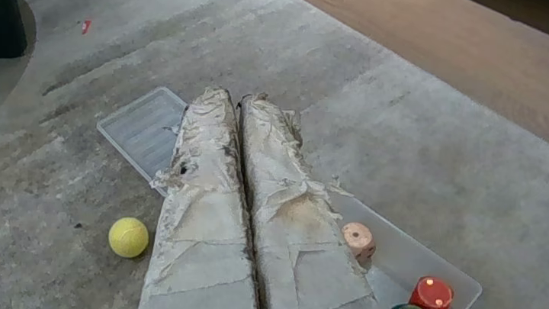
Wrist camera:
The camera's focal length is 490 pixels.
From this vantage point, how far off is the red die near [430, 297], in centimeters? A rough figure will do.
73 cm
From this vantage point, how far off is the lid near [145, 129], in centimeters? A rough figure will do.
101 cm
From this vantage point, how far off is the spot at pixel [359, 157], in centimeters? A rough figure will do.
97 cm
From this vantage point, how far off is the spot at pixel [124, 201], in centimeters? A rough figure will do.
89 cm
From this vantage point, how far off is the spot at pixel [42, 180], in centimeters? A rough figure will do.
92 cm
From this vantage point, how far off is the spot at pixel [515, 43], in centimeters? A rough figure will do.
121 cm
